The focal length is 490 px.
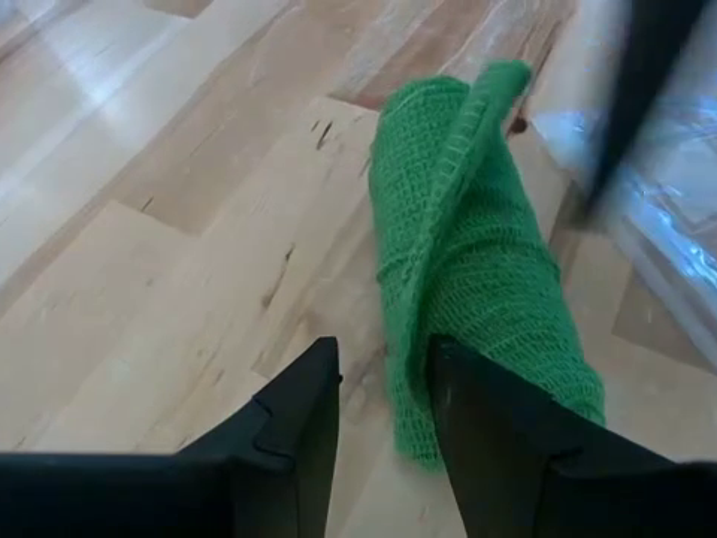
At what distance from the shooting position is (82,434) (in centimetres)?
13.5

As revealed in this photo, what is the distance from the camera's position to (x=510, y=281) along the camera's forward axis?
113 millimetres

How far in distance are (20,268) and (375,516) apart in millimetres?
148

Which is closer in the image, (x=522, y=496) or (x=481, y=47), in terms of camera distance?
(x=522, y=496)

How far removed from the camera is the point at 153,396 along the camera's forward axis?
140mm

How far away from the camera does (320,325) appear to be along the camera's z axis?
14.9 centimetres

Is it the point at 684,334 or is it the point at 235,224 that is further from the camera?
the point at 235,224

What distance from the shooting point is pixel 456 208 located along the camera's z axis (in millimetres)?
118

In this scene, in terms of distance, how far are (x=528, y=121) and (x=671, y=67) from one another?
9.6 cm

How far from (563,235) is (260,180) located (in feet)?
0.35

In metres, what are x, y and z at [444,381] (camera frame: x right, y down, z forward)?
(0.016, 0.021, 0.090)

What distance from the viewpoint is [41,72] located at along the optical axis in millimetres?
224

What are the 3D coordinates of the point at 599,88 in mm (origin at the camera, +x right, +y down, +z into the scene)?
(93, -70, 193)

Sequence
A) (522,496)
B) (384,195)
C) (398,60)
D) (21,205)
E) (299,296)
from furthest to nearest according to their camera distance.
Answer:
1. (398,60)
2. (21,205)
3. (299,296)
4. (384,195)
5. (522,496)

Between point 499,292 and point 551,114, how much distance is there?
0.11 m

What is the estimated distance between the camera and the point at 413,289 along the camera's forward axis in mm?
114

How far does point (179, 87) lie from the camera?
0.21 m

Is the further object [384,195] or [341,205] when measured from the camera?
[341,205]

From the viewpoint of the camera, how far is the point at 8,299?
159 mm

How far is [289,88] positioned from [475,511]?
0.588 feet

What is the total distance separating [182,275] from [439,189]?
0.09 m

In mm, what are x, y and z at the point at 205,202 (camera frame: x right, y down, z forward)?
(-57, -25, 177)

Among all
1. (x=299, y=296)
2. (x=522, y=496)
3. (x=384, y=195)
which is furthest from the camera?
(x=299, y=296)
